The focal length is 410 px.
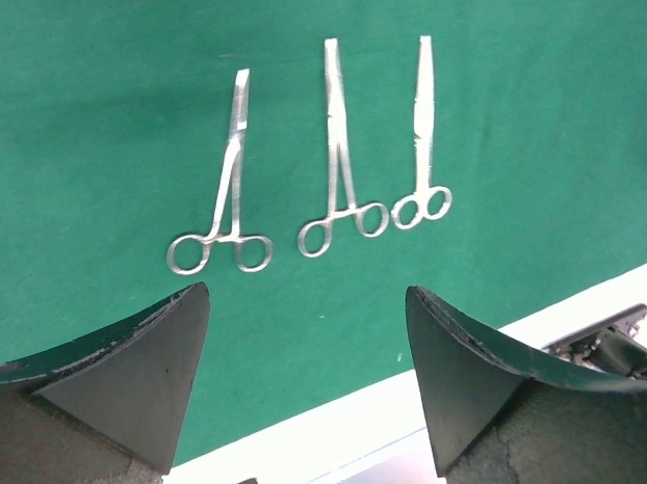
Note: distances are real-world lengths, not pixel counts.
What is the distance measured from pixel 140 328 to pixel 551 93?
1.134 feet

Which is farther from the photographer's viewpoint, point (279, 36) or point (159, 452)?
point (279, 36)

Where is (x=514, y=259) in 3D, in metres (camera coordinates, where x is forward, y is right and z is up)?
(0.405, 0.190, -0.017)

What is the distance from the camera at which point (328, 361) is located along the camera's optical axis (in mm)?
358

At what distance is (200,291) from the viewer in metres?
0.138

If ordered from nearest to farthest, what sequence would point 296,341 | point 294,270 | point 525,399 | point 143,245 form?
point 525,399
point 143,245
point 294,270
point 296,341

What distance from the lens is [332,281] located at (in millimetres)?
316

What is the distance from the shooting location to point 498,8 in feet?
0.871

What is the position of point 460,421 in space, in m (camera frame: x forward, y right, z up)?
(0.092, 0.031, -0.041)

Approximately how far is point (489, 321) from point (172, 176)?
1.177 feet

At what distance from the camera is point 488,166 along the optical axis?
0.329 metres

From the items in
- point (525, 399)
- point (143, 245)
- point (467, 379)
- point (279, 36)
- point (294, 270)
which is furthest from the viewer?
point (294, 270)

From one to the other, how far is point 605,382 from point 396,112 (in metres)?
0.232

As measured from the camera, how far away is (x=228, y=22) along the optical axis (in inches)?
8.04

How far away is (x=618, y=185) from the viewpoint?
422 mm

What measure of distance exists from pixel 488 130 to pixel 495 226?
0.317 feet

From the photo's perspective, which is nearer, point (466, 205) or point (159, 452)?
point (159, 452)

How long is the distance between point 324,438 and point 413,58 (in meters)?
0.358

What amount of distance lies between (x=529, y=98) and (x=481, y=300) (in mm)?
198

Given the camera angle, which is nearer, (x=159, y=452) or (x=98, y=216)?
(x=159, y=452)

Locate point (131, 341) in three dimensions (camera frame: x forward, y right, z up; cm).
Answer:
(9.0, -4.3, -2.2)

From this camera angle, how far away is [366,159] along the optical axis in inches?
10.91

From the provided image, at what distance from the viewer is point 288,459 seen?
1.331ft
